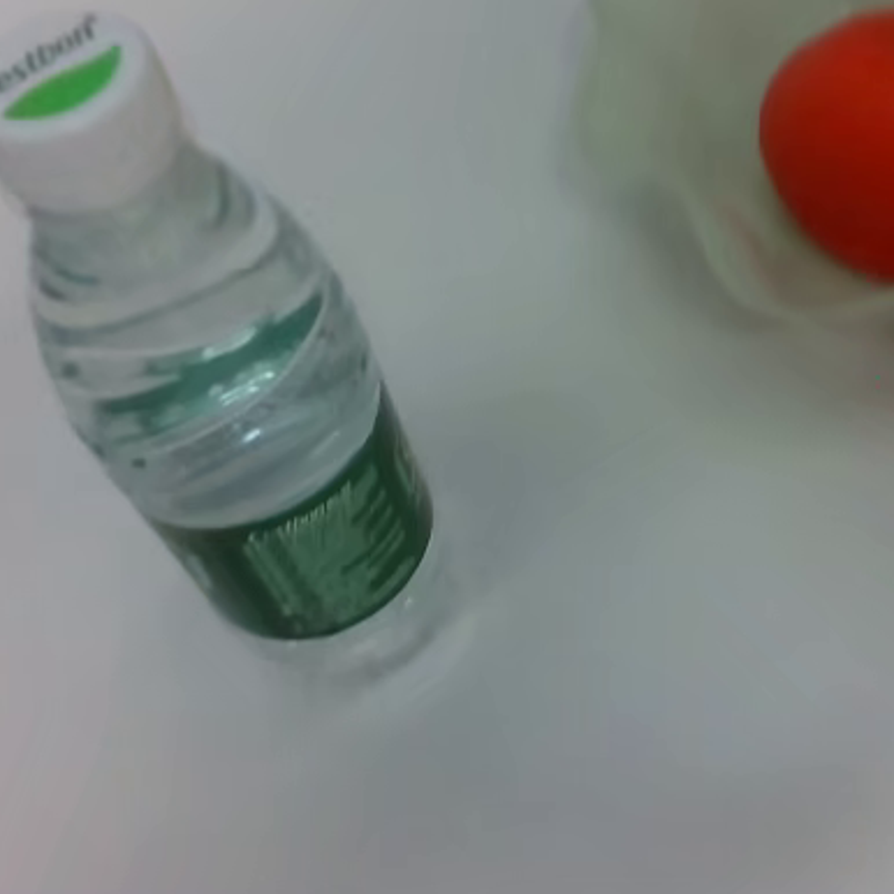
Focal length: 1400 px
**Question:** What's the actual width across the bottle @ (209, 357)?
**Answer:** roughly 5.6 cm

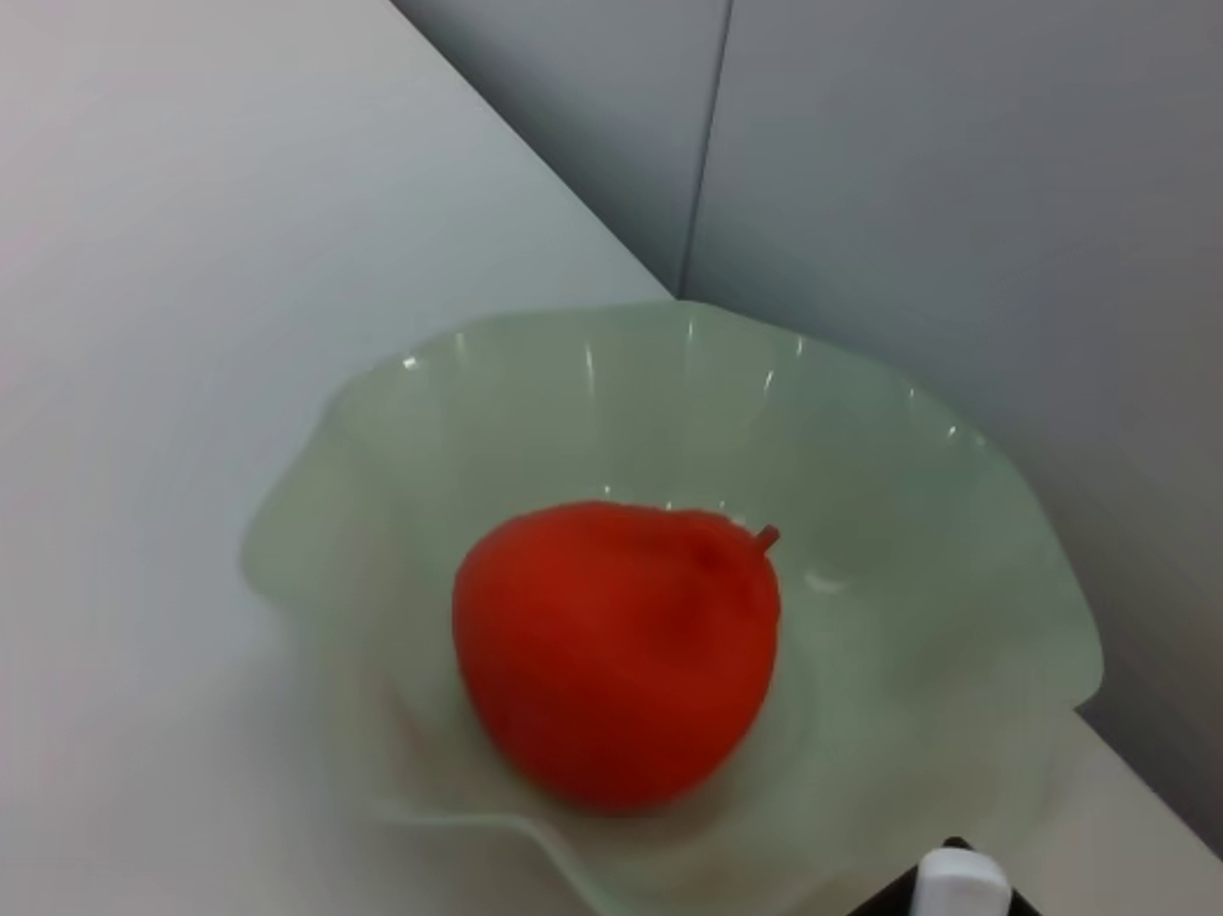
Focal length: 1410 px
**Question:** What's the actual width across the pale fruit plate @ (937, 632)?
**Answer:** roughly 20.5 cm

